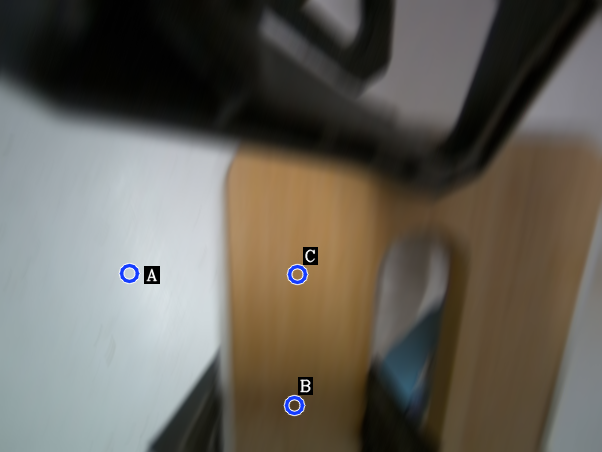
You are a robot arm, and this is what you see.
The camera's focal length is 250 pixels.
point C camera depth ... 73 mm
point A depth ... 166 mm
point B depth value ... 79 mm
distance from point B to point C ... 40 mm
